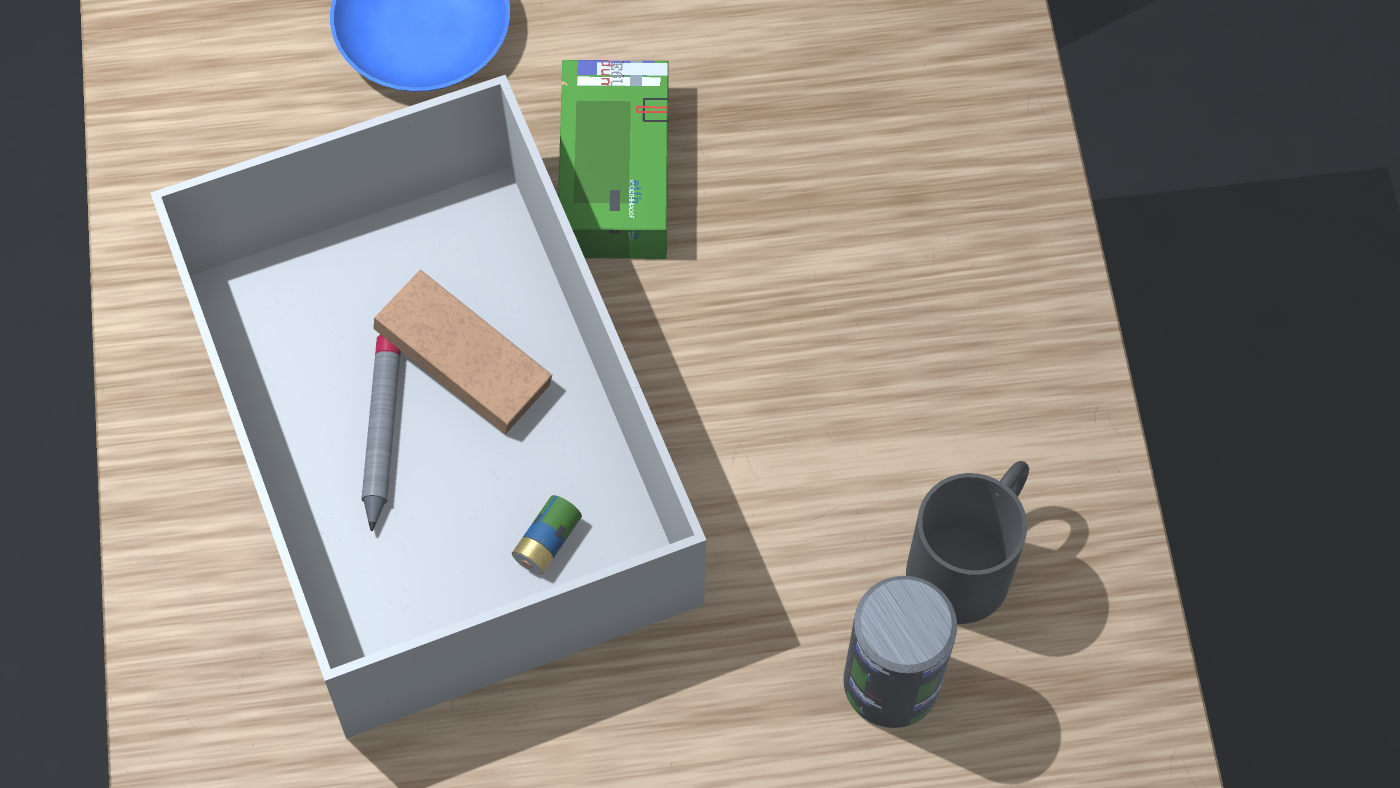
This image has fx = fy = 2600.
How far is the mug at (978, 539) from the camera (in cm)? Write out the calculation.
Physical size: about 7.4 cm
Endpoints: (915, 525), (1021, 549)
Apparent size = sqrt((1021 - 915)^2 + (549 - 525)^2) = 109 px
Distance = focal length * physical size / apparent size = 2600 * 7.4 / 109 = 176.5 cm
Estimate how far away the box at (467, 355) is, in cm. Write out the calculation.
Physical size: about 12.5 cm
Endpoints: (394, 296), (530, 406)
Apparent size = sqrt((530 - 394)^2 + (406 - 296)^2) = 175 px
Distance = focal length * physical size / apparent size = 2600 * 12.5 / 175 = 185.7 cm
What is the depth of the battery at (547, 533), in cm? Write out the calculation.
Physical size: about 5.5 cm
Endpoints: (524, 567), (569, 502)
Apparent size = sqrt((569 - 524)^2 + (567 - 502)^2) = 79 px
Distance = focal length * physical size / apparent size = 2600 * 5.5 / 79 = 181.0 cm
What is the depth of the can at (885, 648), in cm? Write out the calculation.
Physical size: about 6.3 cm
Endpoints: (850, 639), (947, 664)
Apparent size = sqrt((947 - 850)^2 + (664 - 639)^2) = 100 px
Distance = focal length * physical size / apparent size = 2600 * 6.3 / 100 = 163.8 cm
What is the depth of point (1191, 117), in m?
2.769
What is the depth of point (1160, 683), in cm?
177.1
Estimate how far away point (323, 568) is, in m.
1.797
